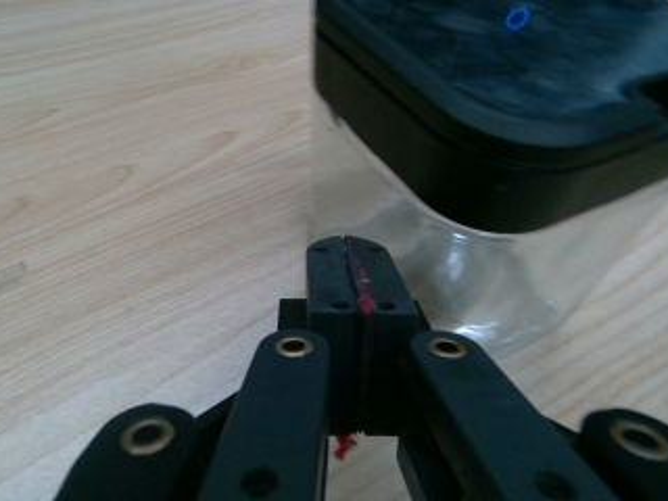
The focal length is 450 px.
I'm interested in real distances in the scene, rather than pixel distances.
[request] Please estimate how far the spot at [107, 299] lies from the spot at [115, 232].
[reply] 3.1 centimetres.
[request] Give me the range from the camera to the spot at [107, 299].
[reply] 14.4 centimetres.
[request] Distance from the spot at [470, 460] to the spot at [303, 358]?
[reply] 2.7 centimetres.
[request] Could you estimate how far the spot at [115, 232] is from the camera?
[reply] 16.4 centimetres.
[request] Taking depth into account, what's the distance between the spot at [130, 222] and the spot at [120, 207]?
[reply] 1.0 centimetres.
